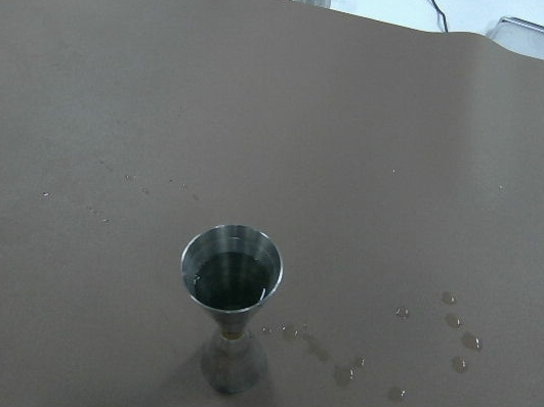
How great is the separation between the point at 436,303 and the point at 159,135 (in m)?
0.271

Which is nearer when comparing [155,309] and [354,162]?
[155,309]

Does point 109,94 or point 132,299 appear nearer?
point 132,299

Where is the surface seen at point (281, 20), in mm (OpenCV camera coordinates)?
(11, -215, 557)

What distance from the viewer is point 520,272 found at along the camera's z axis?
1.187ft

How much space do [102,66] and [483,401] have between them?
448 millimetres

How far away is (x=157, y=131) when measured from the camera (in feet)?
1.427

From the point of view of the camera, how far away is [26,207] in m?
0.374

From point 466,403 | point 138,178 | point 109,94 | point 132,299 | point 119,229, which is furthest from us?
point 109,94

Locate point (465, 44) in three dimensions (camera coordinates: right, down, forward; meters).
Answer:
(0.213, -0.176, 0.530)

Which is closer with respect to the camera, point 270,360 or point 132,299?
point 270,360

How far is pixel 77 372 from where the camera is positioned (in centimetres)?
29.7

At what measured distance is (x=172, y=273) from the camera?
1.131 feet

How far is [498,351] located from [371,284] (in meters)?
0.091

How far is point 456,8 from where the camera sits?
794 millimetres

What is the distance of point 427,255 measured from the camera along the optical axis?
1.204 feet

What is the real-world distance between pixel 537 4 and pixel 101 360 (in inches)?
34.45

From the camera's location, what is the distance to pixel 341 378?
1.003 ft

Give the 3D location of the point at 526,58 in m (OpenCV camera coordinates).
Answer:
(0.279, -0.159, 0.530)

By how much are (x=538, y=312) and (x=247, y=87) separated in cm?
31.8

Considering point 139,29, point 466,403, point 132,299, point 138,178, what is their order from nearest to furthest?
point 466,403, point 132,299, point 138,178, point 139,29

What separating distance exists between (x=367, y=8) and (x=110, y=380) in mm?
695

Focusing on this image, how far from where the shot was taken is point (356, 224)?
38.1cm
